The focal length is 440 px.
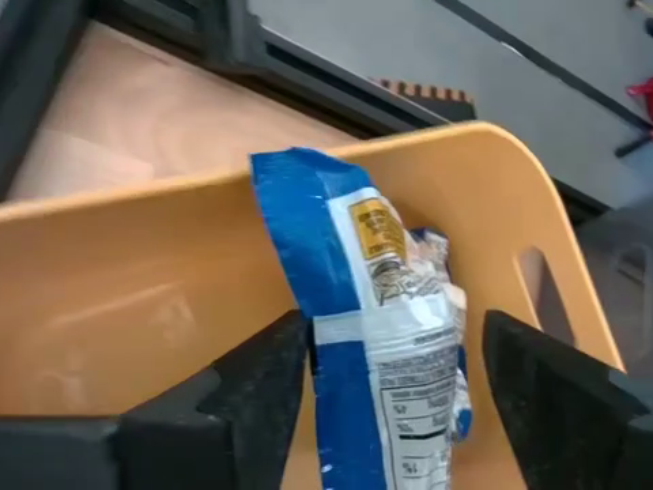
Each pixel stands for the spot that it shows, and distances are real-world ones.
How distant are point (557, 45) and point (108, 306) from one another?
7.070ft

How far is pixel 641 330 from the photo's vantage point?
0.19 meters

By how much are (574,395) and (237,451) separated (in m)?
0.05

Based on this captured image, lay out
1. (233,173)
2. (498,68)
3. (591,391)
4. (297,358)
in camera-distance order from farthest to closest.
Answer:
1. (498,68)
2. (233,173)
3. (297,358)
4. (591,391)

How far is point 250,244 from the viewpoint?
0.570 ft

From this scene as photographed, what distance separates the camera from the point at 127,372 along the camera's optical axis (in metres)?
0.16

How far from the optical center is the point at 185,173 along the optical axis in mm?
188

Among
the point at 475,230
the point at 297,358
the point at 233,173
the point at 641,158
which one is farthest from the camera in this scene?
the point at 641,158

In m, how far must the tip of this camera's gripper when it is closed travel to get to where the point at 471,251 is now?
0.09

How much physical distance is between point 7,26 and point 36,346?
108mm

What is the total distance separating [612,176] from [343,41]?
1.29 metres

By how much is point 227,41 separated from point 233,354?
0.479 feet

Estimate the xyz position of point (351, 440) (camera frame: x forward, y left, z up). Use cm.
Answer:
(9.8, -0.6, -4.4)

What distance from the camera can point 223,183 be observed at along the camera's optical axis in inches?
4.40

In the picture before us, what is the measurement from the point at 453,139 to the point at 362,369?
0.09m

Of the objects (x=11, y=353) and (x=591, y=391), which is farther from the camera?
(x=11, y=353)

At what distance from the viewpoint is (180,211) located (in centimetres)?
12.0

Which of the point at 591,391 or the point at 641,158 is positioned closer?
the point at 591,391

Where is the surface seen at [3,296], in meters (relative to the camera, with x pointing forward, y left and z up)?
(0.117, 0.083, -0.013)

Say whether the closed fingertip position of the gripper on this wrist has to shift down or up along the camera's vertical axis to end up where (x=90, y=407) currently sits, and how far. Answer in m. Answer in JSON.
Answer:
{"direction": "down", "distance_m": 0.035}

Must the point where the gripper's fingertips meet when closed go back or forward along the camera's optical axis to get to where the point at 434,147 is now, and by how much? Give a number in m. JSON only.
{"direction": "forward", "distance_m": 0.038}

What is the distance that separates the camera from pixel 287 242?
0.10 m

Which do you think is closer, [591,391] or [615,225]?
[591,391]

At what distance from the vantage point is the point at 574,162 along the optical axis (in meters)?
1.71

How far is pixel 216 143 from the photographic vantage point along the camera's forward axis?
0.20 m

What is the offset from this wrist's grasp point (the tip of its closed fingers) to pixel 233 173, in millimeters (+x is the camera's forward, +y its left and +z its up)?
(3, 40, 38)

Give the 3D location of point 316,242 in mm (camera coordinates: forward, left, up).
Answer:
(96, 2, 0)
